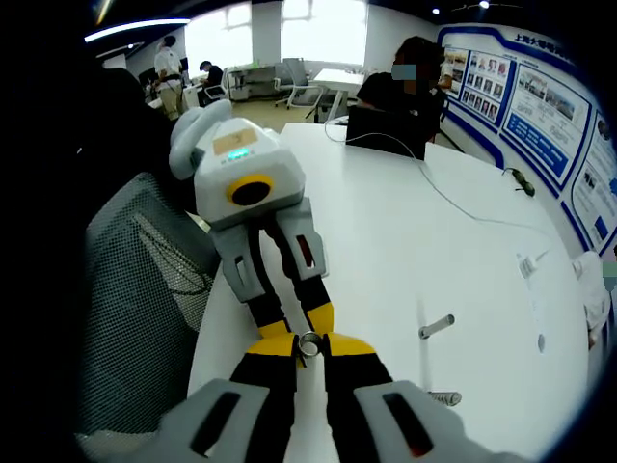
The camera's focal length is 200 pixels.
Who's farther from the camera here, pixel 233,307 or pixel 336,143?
pixel 336,143
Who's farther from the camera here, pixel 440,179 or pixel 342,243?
pixel 440,179
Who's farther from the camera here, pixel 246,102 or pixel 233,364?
pixel 246,102
